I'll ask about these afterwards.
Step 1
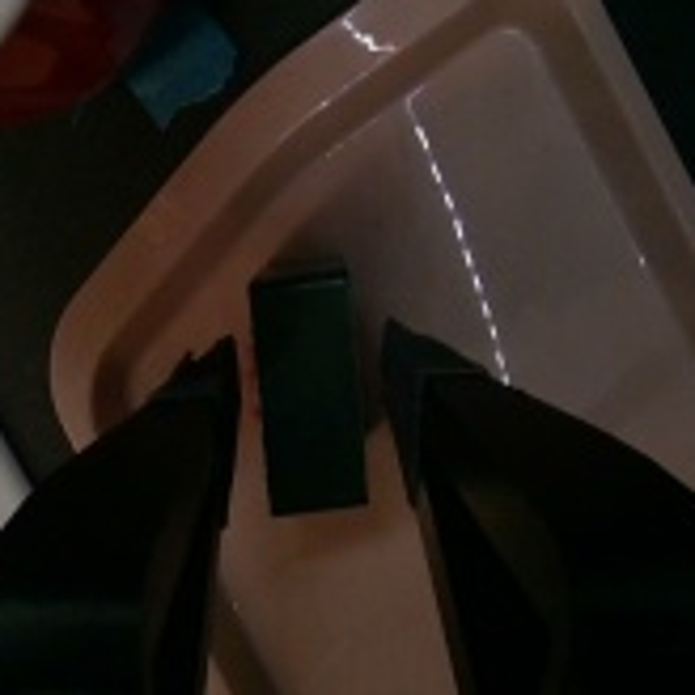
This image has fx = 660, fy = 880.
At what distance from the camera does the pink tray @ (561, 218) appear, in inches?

6.5

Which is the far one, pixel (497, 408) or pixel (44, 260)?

pixel (44, 260)

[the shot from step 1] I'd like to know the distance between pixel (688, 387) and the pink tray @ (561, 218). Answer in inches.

1.8

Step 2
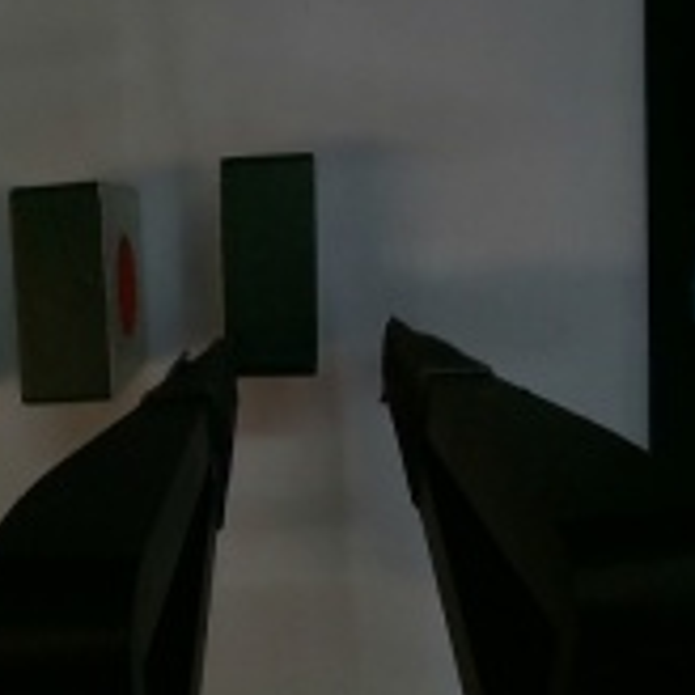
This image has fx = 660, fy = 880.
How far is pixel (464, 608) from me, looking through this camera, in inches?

4.5

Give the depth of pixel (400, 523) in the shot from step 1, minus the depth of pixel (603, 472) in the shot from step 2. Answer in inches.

3.4

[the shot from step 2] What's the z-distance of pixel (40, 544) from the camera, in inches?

2.9

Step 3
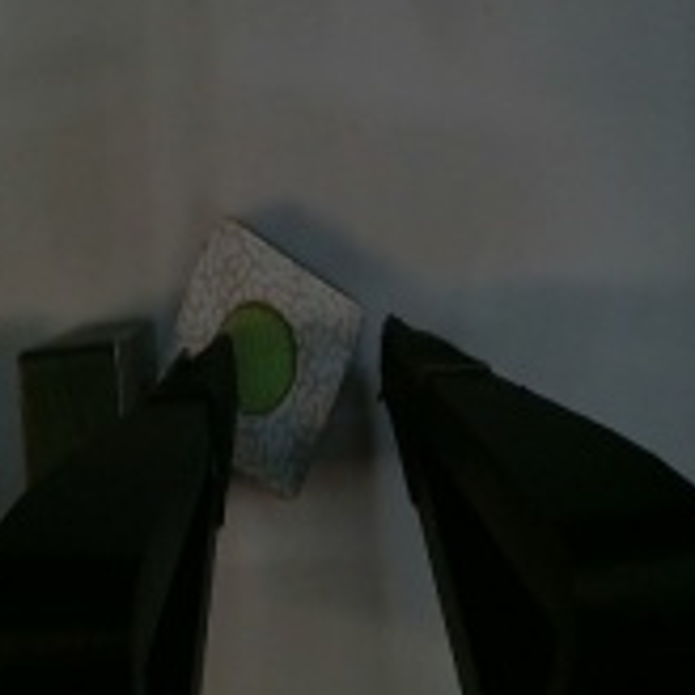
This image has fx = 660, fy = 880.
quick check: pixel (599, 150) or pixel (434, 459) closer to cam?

pixel (434, 459)

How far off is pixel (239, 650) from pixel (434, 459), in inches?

3.1

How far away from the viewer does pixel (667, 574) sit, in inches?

3.0

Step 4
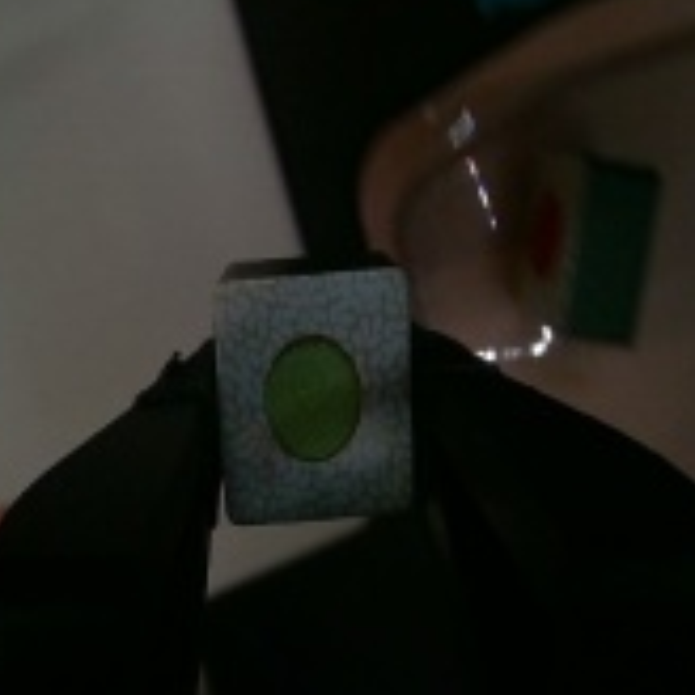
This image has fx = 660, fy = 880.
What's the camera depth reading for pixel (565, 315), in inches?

7.2

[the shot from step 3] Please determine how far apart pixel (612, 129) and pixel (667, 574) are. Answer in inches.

4.4

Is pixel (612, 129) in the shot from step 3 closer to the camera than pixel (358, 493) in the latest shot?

no

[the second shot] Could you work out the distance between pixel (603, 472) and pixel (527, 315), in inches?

4.1

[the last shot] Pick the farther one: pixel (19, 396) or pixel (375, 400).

pixel (19, 396)

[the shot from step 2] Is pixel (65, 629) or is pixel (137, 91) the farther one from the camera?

pixel (137, 91)

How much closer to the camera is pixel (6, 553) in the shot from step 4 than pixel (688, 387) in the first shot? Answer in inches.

3.9

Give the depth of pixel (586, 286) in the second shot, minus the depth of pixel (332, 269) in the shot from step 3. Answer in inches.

1.0

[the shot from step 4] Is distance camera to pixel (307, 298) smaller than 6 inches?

yes

